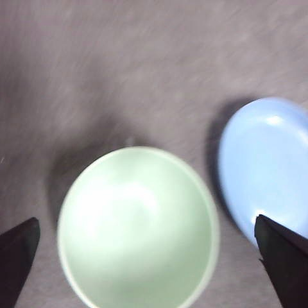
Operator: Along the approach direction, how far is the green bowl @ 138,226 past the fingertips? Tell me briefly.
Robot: Looks like 14.6 centimetres.
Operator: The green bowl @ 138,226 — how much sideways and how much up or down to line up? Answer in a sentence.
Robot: Jog 1.1 centimetres to the left and 10.1 centimetres down.
